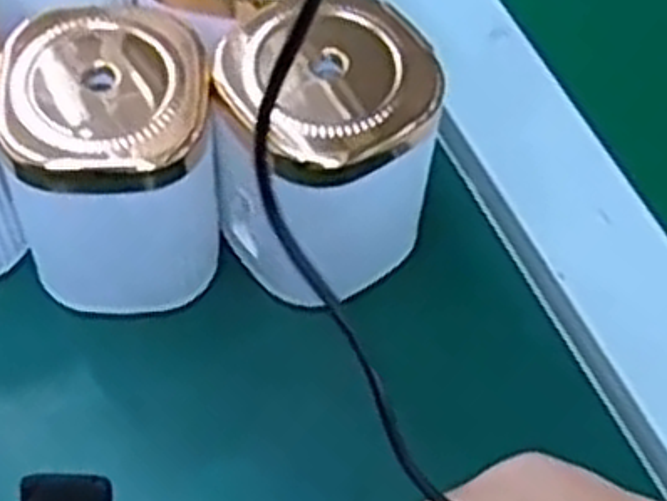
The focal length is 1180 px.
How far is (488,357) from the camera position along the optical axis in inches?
14.36

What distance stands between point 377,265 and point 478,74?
8.0cm

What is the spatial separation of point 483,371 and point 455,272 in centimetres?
3.2

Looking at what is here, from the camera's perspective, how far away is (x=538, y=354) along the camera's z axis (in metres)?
0.370

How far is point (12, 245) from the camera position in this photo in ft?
1.134

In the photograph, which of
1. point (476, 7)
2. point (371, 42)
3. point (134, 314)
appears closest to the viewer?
point (371, 42)

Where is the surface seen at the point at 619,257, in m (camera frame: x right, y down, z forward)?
(0.087, 0.002, 0.362)

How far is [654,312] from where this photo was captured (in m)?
0.354

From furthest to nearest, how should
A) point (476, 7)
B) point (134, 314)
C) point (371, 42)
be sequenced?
point (476, 7) > point (134, 314) > point (371, 42)

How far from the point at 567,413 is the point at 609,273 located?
45mm

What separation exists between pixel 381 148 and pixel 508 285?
3.75 inches

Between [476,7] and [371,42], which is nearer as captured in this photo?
[371,42]

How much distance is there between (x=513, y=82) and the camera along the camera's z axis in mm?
396

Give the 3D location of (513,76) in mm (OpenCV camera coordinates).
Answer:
(60, -58, 398)

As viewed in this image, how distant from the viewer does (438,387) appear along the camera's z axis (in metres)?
0.356

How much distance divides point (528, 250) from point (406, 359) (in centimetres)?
5.1

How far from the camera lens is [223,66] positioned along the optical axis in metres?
0.312

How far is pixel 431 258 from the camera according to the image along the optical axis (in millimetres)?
366

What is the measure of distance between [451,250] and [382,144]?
0.080 meters

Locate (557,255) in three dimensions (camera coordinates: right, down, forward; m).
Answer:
(0.068, 0.002, 0.362)

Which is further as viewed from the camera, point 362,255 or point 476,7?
point 476,7

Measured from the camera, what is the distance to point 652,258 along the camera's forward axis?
1.189 ft

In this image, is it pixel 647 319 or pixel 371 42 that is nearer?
pixel 371 42
